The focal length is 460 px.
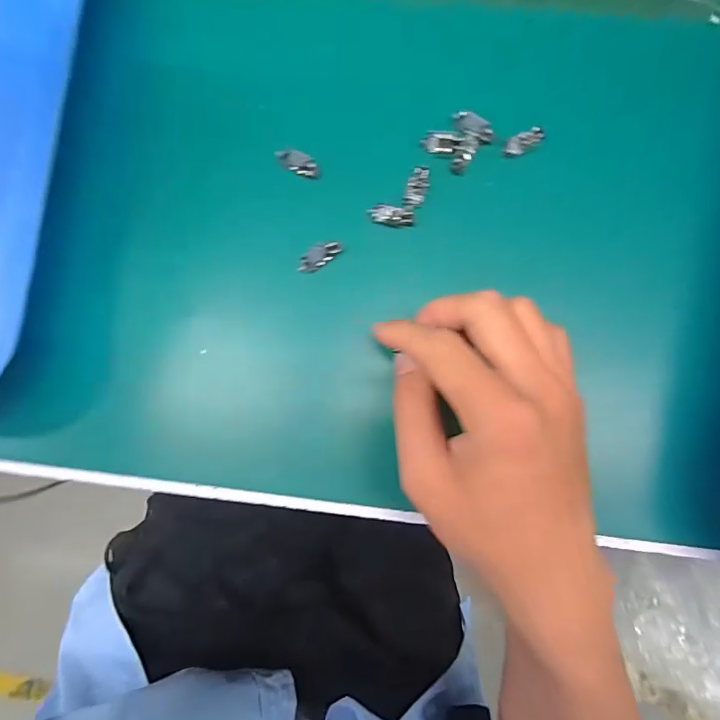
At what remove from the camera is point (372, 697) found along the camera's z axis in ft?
1.08

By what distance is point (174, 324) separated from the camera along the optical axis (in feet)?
1.21

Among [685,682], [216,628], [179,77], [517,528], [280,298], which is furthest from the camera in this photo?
[685,682]

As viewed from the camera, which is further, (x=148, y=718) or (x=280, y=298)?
(x=280, y=298)

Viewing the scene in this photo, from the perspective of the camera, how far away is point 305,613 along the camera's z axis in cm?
35.0

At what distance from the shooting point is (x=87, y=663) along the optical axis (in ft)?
1.15

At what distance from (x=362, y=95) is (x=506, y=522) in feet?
1.04

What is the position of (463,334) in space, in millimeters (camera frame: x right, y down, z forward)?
(48, -12, 211)

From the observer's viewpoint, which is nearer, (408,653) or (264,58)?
(264,58)

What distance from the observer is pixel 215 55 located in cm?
30.8

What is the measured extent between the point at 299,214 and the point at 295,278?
5.4cm

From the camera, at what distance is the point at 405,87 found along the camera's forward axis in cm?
34.7

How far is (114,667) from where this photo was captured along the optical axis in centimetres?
33.6

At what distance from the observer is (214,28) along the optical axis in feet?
0.98

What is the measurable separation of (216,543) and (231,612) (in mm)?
49

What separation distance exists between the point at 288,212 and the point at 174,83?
0.12 metres

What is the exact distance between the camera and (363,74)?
338 millimetres

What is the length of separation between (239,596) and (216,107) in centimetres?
35.5

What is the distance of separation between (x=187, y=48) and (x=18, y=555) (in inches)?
62.38

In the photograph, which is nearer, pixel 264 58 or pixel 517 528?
pixel 517 528

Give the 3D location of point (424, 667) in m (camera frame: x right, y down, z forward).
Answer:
(0.051, 0.241, 0.360)

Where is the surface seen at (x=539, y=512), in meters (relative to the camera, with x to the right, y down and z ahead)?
(0.071, 0.060, 0.180)

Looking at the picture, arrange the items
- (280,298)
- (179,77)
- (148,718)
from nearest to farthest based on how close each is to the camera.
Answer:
1. (148,718)
2. (179,77)
3. (280,298)
